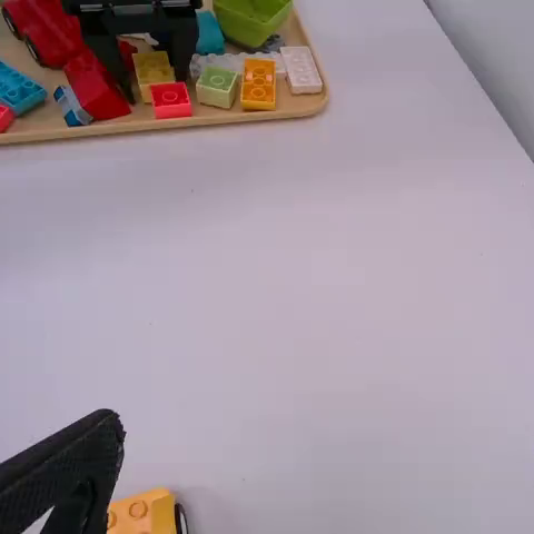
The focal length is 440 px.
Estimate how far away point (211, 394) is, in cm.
29.2
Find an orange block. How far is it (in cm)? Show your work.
Pixel: (259, 85)
Endpoints: (241, 84), (276, 84)
Span in the image = 276 − 241 = 35 px
Physical span ≈ 3.3 cm
Distance from the camera = focal length × physical span ÷ span in the image = 440 × 3.3 ÷ 35 = 41.5 cm
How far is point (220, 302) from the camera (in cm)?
32.7
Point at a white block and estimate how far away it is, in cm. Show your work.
Pixel: (302, 69)
Endpoints: (287, 74), (315, 65)
Span in the image = √((315 − 287)² + (74 − 65)²) = 29 px
Physical span ≈ 3.2 cm
Distance from the camera = focal length × physical span ÷ span in the image = 440 × 3.2 ÷ 29 = 48.6 cm
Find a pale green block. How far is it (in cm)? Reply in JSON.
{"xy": [216, 88], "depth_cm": 40.9}
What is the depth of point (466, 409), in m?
0.311
